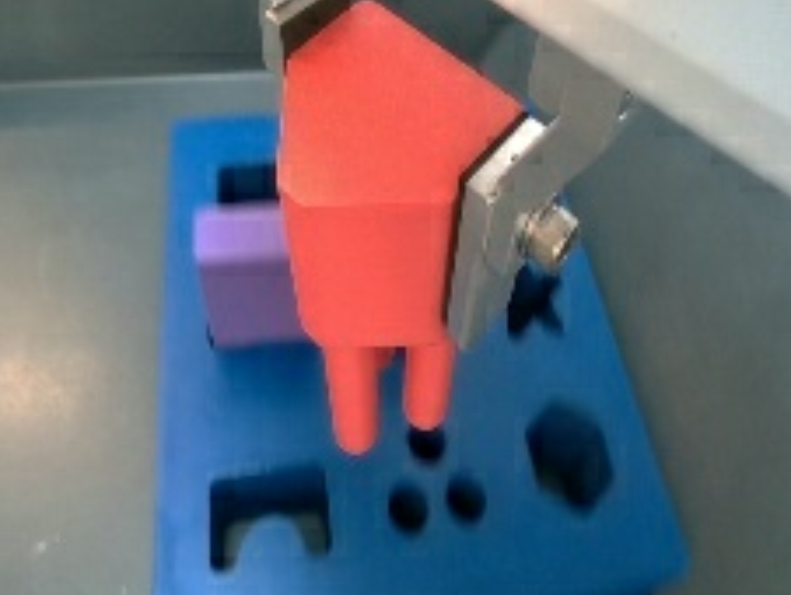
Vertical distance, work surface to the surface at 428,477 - 50 mm
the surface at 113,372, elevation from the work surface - 0 mm
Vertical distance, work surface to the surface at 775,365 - 73 mm
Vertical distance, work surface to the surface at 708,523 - 34 mm
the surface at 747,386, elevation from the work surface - 63 mm
